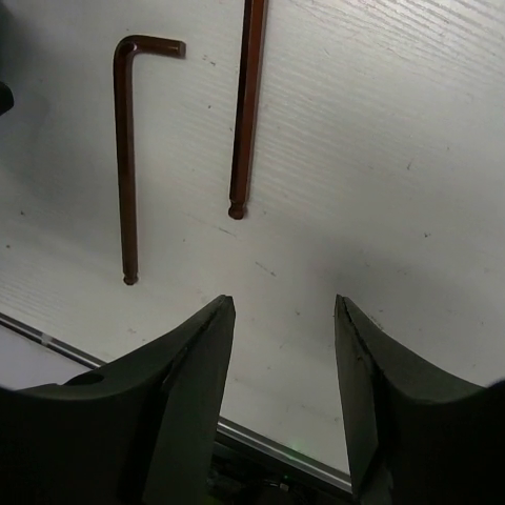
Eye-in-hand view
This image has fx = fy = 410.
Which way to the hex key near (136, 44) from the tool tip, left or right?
Confirmed: left.
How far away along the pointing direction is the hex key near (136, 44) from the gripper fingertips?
Something like 5.8 inches.
